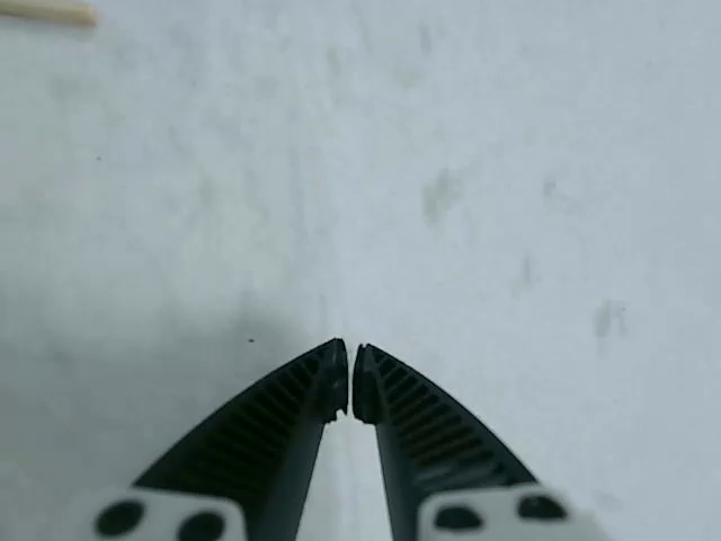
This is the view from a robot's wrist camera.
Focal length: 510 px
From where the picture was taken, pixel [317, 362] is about 12 cm away.
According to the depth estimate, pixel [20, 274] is 14 cm from the camera.
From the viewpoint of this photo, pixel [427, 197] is 19 cm away.
